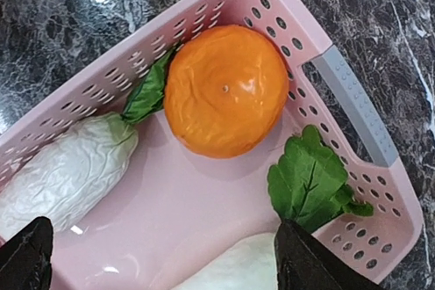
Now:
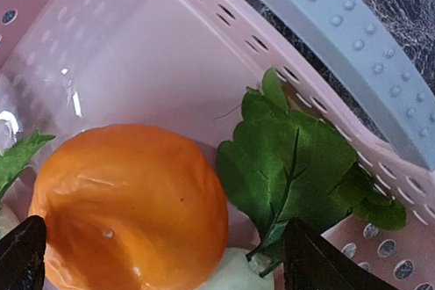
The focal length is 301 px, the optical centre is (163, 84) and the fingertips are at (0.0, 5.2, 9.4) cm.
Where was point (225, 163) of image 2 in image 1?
[271, 178]
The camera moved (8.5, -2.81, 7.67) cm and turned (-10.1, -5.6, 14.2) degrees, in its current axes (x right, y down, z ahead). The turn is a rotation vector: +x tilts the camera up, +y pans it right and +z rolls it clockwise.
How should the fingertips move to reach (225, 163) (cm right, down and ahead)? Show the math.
In image 1: (271, 178)
Lens distortion: too large to triangulate
Depth by eye ≈ 13.0 cm
Right of the camera ≈ 2.8 cm
Down from the camera ≈ 3.5 cm
From the fingertips = (right, down, depth) - fingertips = (2.8, 3.5, 13.0) - (0.0, 5.2, 9.4) = (2.8, -1.7, 3.6) cm
Between the fingers? no
